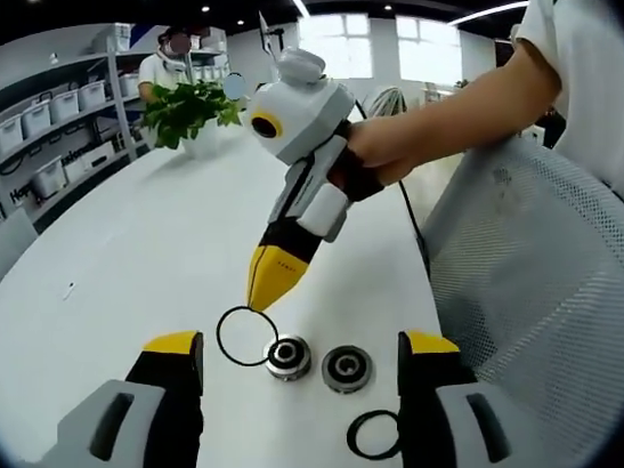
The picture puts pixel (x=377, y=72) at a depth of 450 centimeters.
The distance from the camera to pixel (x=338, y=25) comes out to 395 centimeters.
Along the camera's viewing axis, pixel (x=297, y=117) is 15 centimeters out.
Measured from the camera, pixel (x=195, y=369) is 8 centimeters away.
